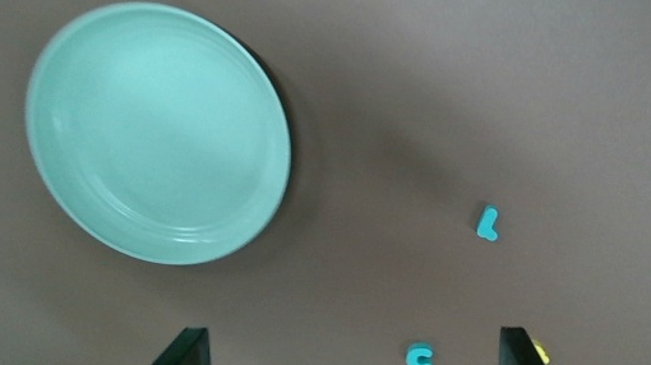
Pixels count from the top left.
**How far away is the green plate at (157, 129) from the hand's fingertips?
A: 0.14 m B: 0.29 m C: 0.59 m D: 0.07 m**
B

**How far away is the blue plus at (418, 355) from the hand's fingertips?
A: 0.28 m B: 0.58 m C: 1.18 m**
A

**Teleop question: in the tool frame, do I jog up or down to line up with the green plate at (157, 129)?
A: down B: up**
B

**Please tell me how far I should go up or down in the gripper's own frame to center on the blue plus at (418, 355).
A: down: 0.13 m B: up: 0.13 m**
A

